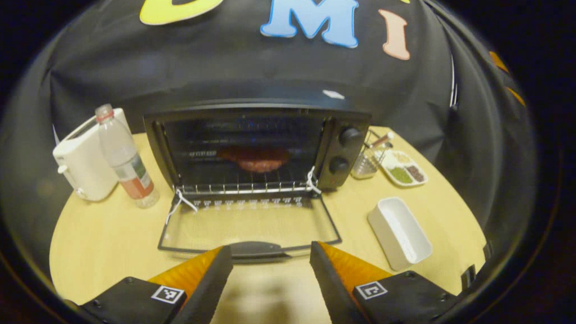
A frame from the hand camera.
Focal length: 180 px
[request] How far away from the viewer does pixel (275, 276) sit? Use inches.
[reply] 8.3 inches.
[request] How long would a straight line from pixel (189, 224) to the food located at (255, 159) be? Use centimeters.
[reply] Straight line: 17.4 centimeters.
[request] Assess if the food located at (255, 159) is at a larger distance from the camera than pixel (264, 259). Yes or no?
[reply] yes
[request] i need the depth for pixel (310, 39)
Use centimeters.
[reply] Maybe 46.2 centimeters.
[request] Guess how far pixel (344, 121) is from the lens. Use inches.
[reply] Roughly 10.2 inches.
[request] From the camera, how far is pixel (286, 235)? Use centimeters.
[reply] 27.1 centimeters.
